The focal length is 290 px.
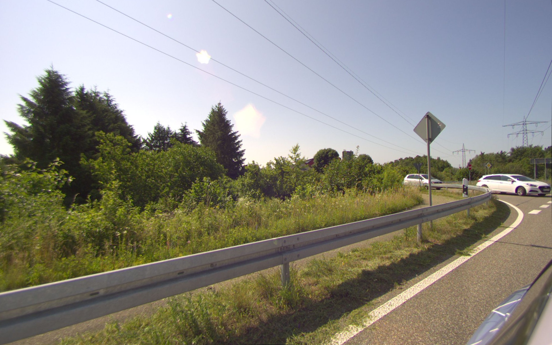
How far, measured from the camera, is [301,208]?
8924 mm

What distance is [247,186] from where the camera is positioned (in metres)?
21.8

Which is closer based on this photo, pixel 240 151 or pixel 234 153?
pixel 234 153

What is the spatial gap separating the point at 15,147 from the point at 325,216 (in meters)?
26.2

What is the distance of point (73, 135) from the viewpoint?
25.5 meters

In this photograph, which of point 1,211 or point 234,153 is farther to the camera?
point 234,153

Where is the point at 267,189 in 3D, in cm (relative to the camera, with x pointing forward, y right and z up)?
(2162, -35, -145)

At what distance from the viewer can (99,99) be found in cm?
3707

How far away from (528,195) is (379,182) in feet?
31.3

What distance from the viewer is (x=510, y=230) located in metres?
7.41

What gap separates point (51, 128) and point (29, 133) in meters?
1.69

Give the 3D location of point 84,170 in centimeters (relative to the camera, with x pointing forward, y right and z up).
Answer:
(2434, -1605, -15)

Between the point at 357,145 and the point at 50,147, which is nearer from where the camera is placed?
the point at 357,145

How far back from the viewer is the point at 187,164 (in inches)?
1056

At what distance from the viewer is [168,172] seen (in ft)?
72.1

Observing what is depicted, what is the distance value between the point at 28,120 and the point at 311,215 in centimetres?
2680

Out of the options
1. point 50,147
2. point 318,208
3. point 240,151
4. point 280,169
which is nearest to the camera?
point 318,208

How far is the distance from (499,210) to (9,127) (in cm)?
3332

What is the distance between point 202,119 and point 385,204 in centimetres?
4213

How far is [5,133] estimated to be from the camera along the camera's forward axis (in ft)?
77.1

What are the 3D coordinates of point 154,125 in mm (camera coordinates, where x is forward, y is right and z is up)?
(62003, -25584, 9190)

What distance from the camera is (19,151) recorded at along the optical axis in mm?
23083

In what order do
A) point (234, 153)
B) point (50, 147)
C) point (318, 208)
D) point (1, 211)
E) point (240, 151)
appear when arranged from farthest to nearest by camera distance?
point (240, 151) > point (234, 153) > point (50, 147) > point (318, 208) > point (1, 211)
